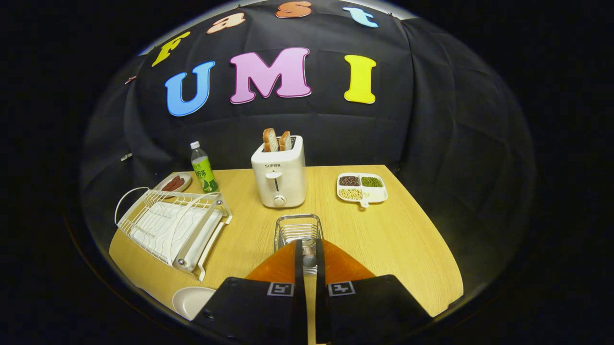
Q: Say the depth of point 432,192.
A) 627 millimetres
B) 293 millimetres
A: A)
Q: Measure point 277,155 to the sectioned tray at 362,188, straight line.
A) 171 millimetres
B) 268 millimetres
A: B)
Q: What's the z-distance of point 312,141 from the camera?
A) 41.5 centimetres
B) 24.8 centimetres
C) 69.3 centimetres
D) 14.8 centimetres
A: C)
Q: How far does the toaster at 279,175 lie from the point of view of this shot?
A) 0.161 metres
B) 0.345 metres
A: B)
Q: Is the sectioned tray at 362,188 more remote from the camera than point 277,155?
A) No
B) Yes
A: B)
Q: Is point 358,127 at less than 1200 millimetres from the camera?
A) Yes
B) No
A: A)
